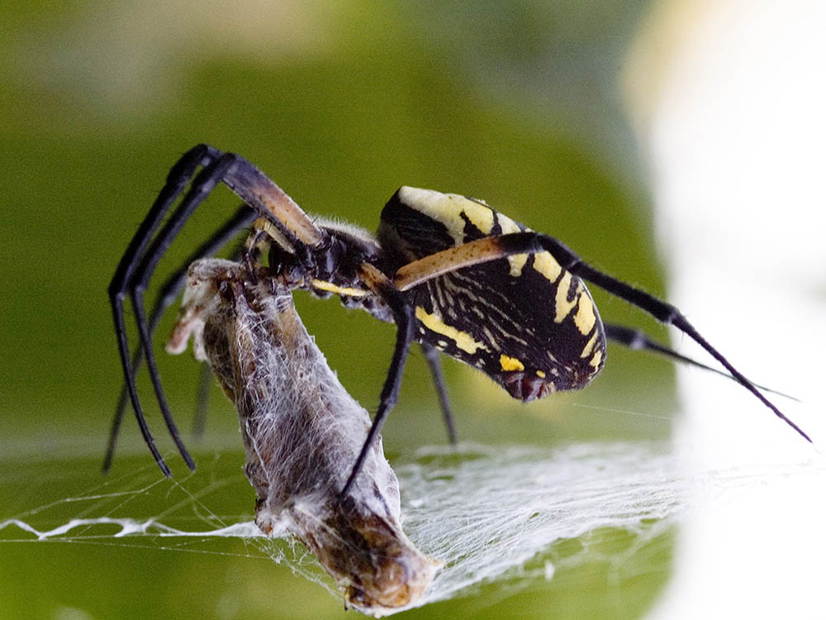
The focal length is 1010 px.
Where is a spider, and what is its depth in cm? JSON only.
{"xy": [401, 283], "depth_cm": 7.4}
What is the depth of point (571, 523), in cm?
7.7
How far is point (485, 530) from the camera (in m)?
0.078
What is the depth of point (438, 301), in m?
0.076
